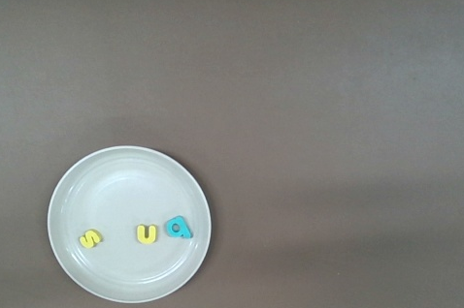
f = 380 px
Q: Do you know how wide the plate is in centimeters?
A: 19.9 centimeters
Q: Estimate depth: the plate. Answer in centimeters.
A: 47.9 centimeters
